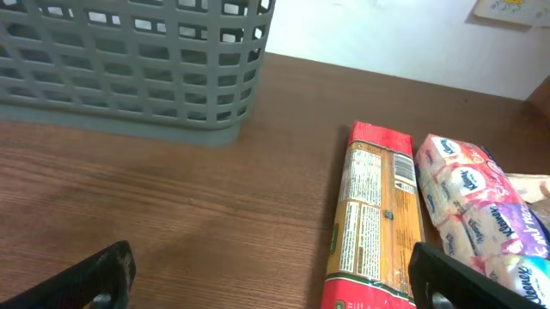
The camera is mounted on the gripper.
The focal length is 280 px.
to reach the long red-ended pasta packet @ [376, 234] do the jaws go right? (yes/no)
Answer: yes
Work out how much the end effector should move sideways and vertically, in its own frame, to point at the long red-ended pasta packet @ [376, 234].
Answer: right 0.092 m; down 0.098 m
